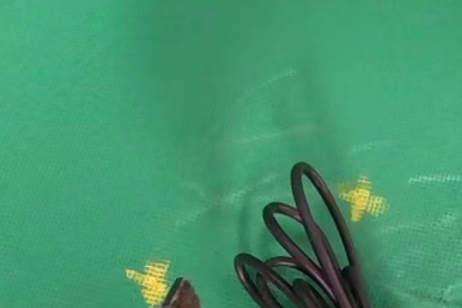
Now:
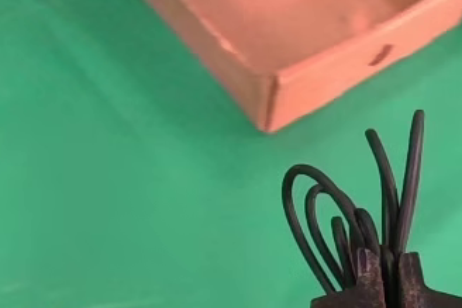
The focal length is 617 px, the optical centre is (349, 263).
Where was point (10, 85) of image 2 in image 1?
out of view
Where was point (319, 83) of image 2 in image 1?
out of view
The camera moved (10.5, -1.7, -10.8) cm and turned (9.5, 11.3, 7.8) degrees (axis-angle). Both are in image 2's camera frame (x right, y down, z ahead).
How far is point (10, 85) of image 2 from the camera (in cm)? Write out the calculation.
Match in image 1: out of view, so can't triangulate
Depth ≈ 32.9 cm
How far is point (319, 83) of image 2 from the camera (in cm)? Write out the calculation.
Match in image 1: out of view, so can't triangulate
Depth ≈ 34.3 cm
